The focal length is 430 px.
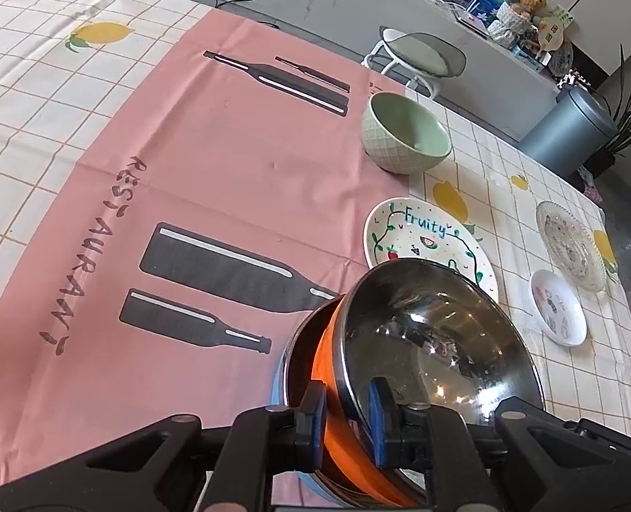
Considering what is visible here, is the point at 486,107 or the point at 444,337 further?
the point at 486,107

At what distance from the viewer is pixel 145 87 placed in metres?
0.36

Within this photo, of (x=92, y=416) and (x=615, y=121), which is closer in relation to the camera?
(x=92, y=416)

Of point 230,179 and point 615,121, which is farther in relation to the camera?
point 615,121

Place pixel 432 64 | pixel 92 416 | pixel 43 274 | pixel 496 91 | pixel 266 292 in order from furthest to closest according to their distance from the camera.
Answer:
1. pixel 496 91
2. pixel 432 64
3. pixel 266 292
4. pixel 43 274
5. pixel 92 416

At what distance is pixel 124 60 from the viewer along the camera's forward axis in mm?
368

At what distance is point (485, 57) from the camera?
4.481 ft

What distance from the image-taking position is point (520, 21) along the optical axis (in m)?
1.31

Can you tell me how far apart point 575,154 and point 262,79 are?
4.558ft

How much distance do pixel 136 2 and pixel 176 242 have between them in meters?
0.37

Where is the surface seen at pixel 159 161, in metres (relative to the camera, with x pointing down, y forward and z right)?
(-0.074, 0.315, -0.122)

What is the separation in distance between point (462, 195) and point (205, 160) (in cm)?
28.1

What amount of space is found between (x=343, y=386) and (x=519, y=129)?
1.74 metres

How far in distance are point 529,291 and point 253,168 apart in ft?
0.95

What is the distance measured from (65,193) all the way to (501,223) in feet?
1.44

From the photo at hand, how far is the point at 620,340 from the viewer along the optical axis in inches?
17.69

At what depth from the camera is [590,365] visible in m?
0.40

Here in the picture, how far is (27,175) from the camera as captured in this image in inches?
10.29

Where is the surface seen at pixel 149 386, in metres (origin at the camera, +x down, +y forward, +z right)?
(0.072, 0.224, -0.096)

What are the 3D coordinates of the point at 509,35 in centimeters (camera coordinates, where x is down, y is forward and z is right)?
(-85.9, 136.4, 71.2)

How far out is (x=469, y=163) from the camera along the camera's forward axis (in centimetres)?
50.8

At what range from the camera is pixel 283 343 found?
10.78 inches

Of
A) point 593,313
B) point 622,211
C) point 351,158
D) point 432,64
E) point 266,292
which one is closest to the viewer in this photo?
point 266,292
